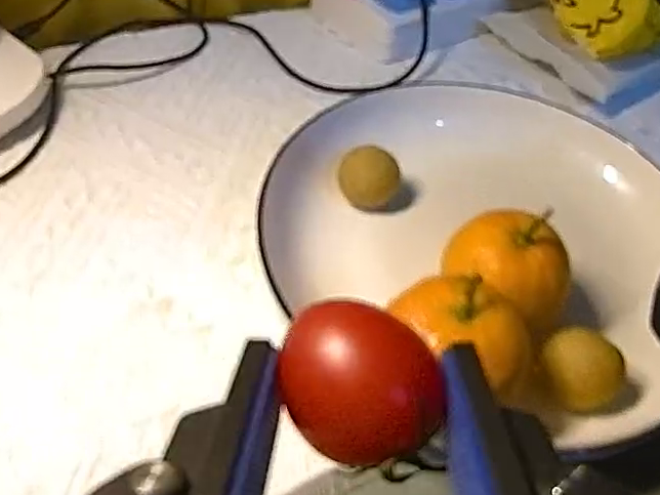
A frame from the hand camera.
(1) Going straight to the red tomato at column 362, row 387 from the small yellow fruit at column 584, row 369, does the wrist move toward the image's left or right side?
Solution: Left
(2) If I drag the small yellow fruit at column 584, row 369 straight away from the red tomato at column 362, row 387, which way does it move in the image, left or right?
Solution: Right
